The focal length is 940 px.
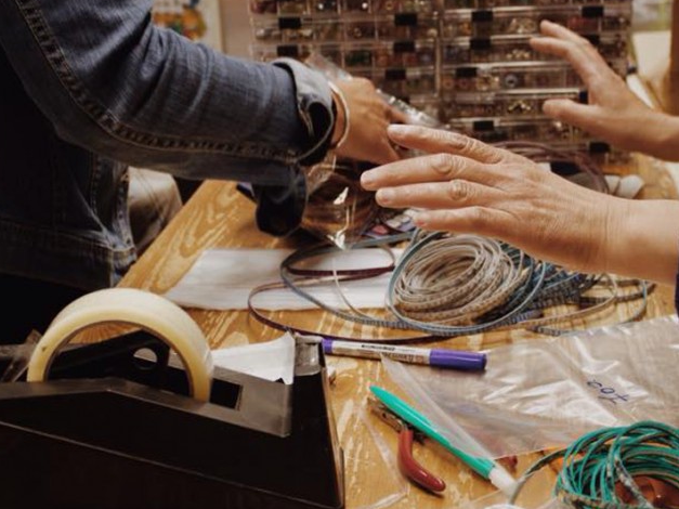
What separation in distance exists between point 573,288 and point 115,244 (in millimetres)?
576

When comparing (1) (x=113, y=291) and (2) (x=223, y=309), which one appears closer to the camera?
(1) (x=113, y=291)

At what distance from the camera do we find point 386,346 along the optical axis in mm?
964

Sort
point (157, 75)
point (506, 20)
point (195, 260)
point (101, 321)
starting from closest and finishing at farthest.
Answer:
point (101, 321) → point (157, 75) → point (195, 260) → point (506, 20)

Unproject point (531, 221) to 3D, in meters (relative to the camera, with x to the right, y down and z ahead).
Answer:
(0.17, -0.03, 0.85)

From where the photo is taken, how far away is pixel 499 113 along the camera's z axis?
62.7 inches

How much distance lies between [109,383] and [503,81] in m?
1.06

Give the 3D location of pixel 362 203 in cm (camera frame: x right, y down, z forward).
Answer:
(3, -7, 130)

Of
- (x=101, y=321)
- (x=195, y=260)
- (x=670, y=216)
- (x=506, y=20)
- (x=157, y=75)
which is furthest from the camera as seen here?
(x=506, y=20)

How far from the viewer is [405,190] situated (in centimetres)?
87

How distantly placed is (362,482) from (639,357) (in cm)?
35

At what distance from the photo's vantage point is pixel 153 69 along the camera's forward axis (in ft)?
3.25

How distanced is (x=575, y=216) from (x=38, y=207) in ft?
1.98

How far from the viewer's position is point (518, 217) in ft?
2.77

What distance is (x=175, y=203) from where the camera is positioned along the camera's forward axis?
199 cm

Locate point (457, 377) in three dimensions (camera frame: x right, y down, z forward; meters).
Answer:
(0.12, 0.12, 0.92)

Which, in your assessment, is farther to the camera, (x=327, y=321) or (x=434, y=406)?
(x=327, y=321)

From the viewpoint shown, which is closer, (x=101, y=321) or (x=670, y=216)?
(x=101, y=321)

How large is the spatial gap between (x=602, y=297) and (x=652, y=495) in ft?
1.34

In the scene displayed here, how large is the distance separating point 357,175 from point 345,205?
0.16 ft

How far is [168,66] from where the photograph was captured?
1.00 metres

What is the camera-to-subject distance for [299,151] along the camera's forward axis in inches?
45.8

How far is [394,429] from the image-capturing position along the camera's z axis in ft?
2.72
